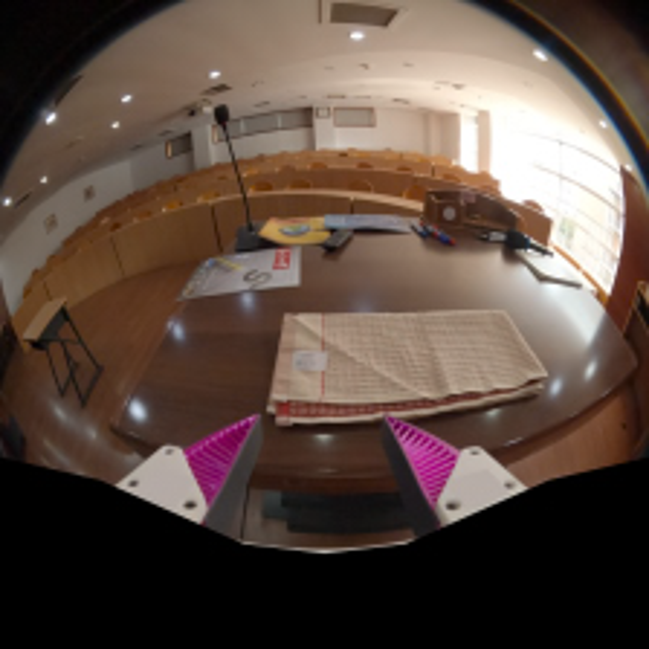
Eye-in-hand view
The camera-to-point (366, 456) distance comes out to 0.8 feet.
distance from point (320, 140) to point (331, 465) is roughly 24.5 feet
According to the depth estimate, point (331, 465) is 0.7 feet from the camera.
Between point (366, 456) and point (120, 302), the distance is 11.1 feet.
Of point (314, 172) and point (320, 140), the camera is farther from point (320, 140).
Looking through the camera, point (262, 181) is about 11.0 feet away.
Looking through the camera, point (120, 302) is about 7.8 feet away.
